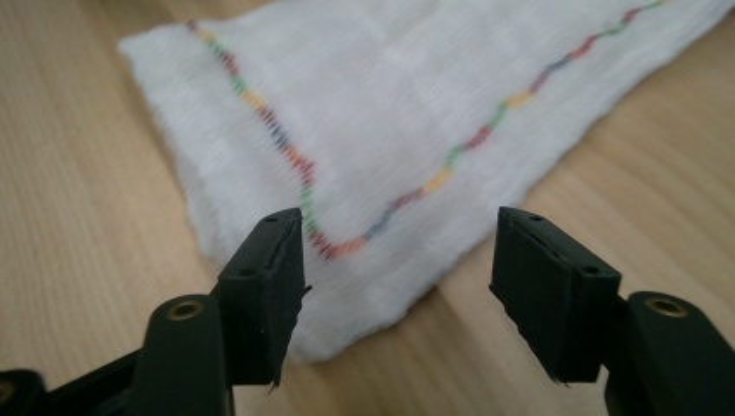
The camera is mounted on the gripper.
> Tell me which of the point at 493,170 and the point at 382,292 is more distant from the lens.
The point at 493,170
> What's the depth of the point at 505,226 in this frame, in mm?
90 mm
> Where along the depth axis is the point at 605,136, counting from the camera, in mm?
155 mm
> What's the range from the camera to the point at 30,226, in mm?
127 mm
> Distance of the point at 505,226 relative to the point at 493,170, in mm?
61 mm
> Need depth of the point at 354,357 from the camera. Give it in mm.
115 mm
